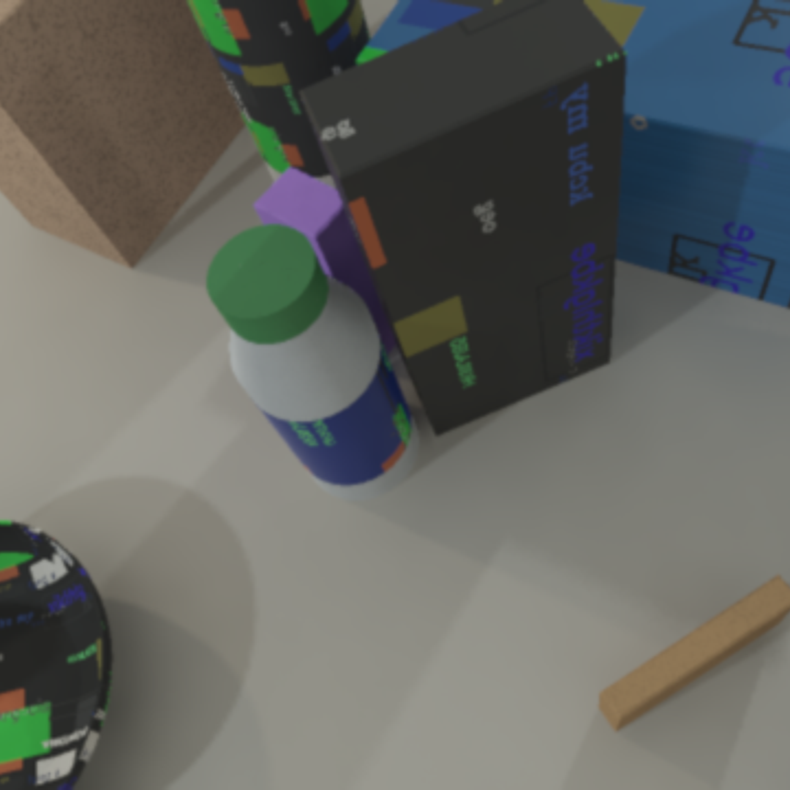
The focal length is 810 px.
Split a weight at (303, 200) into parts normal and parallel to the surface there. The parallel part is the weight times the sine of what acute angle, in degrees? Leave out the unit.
0
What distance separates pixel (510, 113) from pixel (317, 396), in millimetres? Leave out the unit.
91
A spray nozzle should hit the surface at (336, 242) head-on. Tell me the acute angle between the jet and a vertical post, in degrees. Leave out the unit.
90
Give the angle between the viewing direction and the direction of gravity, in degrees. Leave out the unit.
30
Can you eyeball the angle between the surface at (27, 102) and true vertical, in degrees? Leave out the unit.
0
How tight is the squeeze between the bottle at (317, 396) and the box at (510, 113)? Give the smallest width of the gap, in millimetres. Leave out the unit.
5
